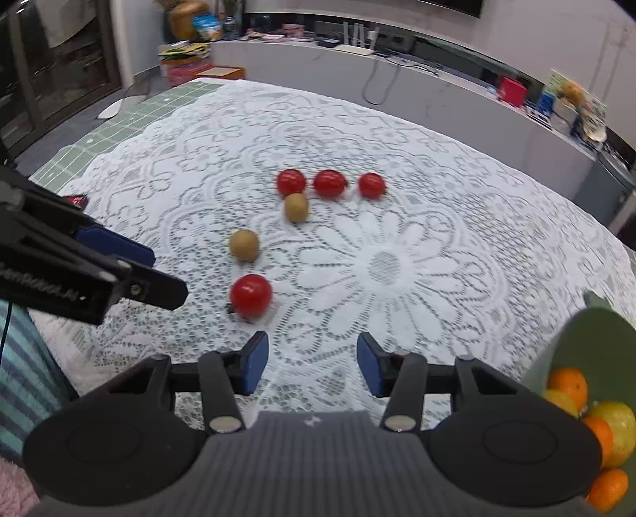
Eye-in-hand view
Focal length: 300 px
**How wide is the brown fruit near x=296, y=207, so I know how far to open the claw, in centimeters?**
about 2.3 cm

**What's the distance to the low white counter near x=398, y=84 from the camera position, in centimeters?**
about 125.3 cm

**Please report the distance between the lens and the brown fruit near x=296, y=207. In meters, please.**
about 0.271 m

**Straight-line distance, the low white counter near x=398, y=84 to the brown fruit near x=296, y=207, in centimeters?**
about 138.4 cm

